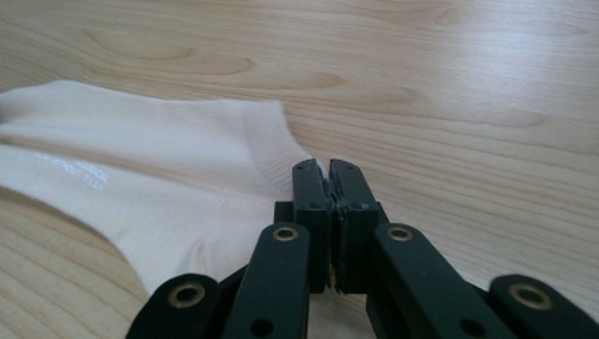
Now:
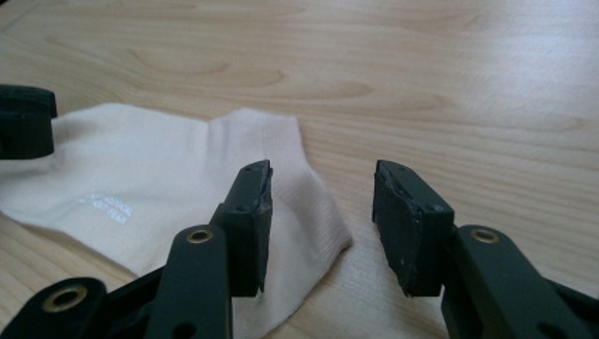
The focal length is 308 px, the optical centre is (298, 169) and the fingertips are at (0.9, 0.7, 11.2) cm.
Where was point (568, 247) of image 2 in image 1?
[528, 241]
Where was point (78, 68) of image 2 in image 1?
[25, 48]
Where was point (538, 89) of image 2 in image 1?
[504, 85]
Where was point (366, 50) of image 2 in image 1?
[338, 39]
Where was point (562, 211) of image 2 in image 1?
[524, 205]
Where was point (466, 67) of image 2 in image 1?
[437, 60]
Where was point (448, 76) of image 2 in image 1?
[419, 70]
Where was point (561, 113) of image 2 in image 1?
[524, 110]
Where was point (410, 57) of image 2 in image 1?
[382, 48]
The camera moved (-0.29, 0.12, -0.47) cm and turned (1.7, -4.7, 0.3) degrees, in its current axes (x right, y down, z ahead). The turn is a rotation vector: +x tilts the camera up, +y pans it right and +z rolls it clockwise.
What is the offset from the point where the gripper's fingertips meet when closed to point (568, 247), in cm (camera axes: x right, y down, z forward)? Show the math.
In image 1: (528, 241)
Lens distortion: small
Corrected for the turn = (528, 241) rotated by (-1.7, 4.7, -0.3) degrees = (573, 255)
Parallax in y = 255 − 247 = 8 px, too small to triangulate
Estimated depth ≈ 9.5 cm
Right of the camera = (x − centre x) × depth / focal length = (568 − 298) × 9.5 / 308 = 8.3 cm
Down from the camera = (y − centre y) × depth / focal length = (247 − 169) × 9.5 / 308 = 2.4 cm
From the fingertips = (right, down, depth) − fingertips = (8.3, 2.4, 9.5) − (0.9, 0.7, 11.2) = (7.4, 1.7, -1.7) cm
Is that point where the fingertips would close? no
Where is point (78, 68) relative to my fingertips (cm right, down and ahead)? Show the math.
In image 1: (25, 48)
Lens distortion: small
Corrected for the turn = (25, 48) rotated by (-1.7, 4.7, -0.3) degrees = (69, 67)
Parallax in x = 69 − 78 = -9 px, too small to triangulate
Estimated depth ≈ 23.5 cm
Right of the camera ≈ -17.0 cm
Down from the camera ≈ -7.8 cm
From the fingertips = (right, down, depth) − fingertips = (-17.0, -7.8, 23.5) − (0.9, 0.7, 11.2) = (-17.9, -8.5, 12.3) cm
Is that point where the fingertips would close? no
